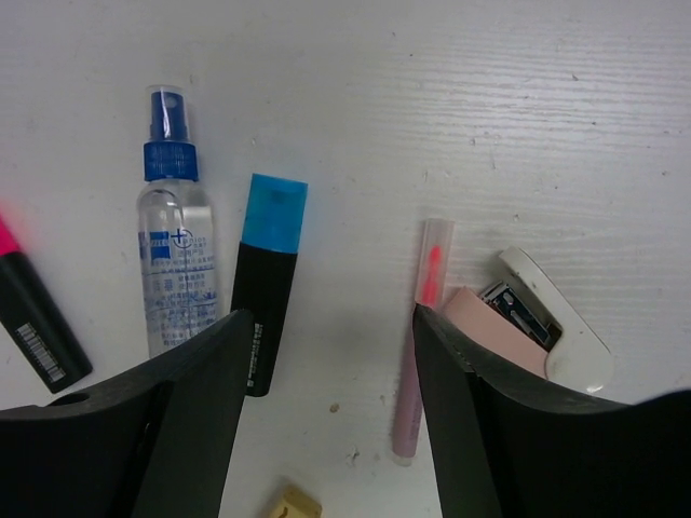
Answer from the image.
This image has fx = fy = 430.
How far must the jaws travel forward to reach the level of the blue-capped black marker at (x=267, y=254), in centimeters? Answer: Around 4.5 cm.
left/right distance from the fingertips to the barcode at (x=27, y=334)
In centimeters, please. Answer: 15.5 cm to the left.
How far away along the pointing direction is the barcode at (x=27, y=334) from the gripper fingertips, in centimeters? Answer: Around 2.8 cm.
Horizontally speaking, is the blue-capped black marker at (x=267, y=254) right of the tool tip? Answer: No.
